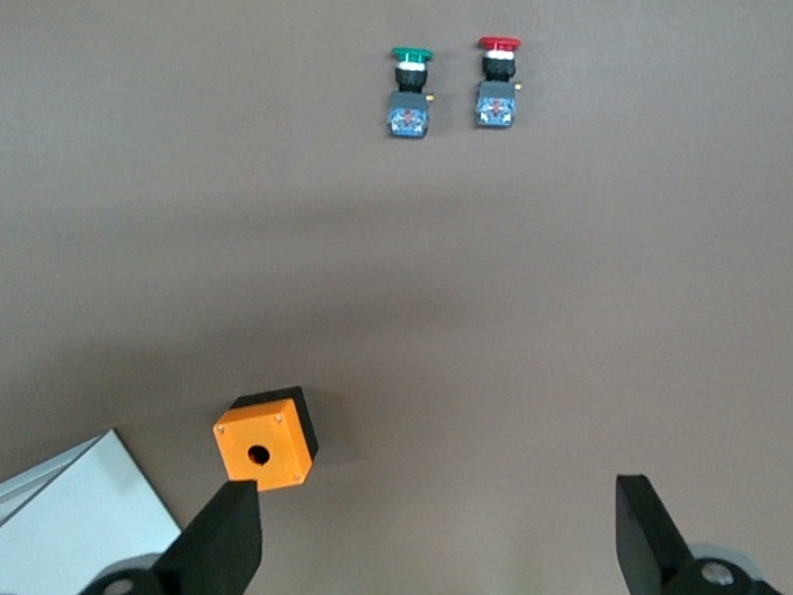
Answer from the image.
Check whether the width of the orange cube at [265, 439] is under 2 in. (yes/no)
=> No.
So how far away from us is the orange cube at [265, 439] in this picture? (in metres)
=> 0.587 m.
